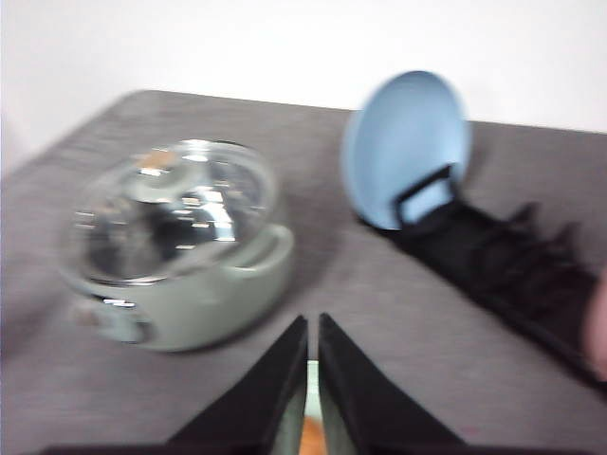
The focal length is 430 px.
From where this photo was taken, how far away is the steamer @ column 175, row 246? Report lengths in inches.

22.8

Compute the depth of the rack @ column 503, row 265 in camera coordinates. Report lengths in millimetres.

500

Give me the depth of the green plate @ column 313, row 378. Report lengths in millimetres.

112

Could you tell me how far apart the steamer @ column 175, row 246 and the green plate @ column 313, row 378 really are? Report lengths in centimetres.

50.2

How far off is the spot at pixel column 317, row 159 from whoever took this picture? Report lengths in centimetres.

74.1

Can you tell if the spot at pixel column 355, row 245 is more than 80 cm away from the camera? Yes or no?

No.

